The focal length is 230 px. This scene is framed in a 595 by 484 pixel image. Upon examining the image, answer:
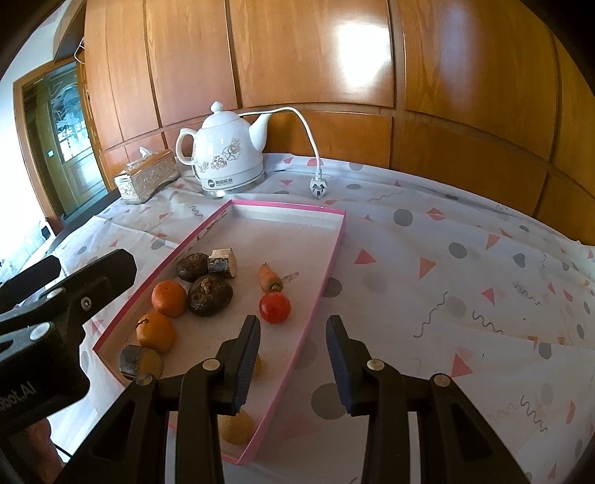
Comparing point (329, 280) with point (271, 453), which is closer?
point (271, 453)

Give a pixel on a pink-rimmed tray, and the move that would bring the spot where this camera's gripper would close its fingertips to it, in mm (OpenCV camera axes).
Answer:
(286, 205), offset (-9, -115, 196)

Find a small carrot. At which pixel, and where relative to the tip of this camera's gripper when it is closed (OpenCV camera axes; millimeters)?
(270,281), offset (-22, -15, 91)

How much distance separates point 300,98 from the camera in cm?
41.6

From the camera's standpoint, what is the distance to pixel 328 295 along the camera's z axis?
23.1cm

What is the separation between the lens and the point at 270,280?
8.68 inches

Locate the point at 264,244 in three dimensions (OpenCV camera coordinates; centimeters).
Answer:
(-3.7, -2.0, 30.1)

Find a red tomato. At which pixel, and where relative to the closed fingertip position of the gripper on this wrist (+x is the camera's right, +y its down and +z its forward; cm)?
(274,307), offset (-1.7, 0.6, 6.9)

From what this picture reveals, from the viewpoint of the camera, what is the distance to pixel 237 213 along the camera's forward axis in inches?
14.22

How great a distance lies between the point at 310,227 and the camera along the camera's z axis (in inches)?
12.60

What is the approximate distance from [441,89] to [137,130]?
104.2 centimetres

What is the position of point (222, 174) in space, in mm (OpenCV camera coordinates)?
(-139, -167, 417)

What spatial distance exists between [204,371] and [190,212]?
1.257ft

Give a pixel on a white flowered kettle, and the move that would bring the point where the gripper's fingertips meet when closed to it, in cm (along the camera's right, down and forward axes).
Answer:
(227, 156), offset (-12.6, -23.3, 26.7)

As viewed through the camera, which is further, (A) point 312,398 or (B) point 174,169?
(B) point 174,169

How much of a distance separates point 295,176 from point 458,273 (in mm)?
377

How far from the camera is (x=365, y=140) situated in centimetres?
42.3

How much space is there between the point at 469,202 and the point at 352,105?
0.321 meters

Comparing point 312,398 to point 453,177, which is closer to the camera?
point 312,398

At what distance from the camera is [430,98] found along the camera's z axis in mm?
297

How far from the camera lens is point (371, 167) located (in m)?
0.425
